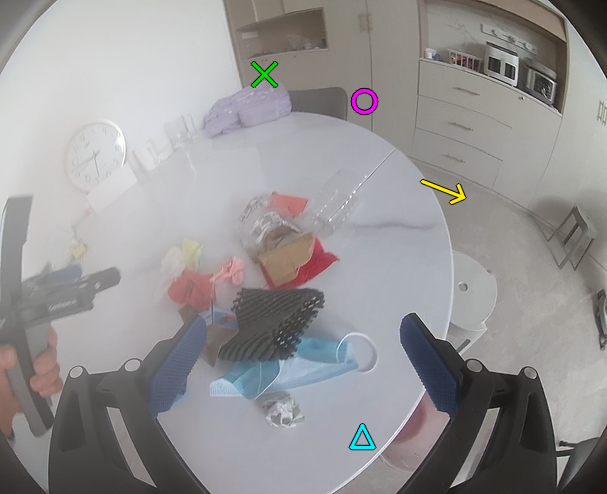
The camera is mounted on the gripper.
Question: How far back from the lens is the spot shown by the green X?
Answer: I'd estimate 2.011 m.

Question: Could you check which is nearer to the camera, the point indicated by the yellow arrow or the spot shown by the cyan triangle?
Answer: The spot shown by the cyan triangle is closer to the camera.

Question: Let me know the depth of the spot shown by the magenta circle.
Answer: That's 1.684 m.

